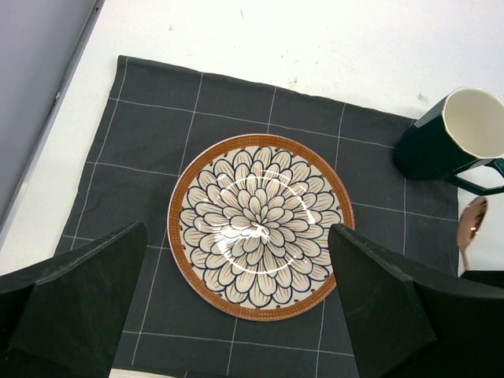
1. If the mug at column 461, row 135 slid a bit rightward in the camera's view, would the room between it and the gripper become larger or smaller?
Larger.
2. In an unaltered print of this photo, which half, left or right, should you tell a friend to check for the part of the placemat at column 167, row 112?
Left.
